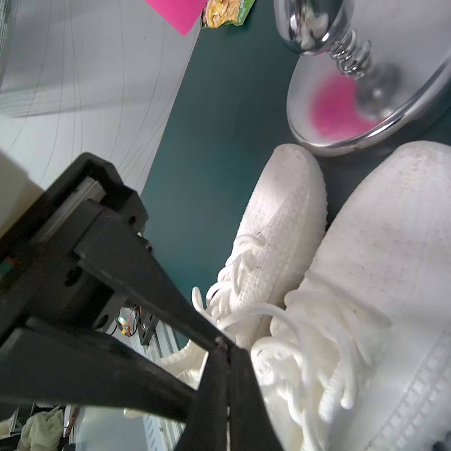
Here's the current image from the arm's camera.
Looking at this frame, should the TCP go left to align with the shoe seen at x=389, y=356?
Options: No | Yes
No

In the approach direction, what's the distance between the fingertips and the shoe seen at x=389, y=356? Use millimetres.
17 millimetres

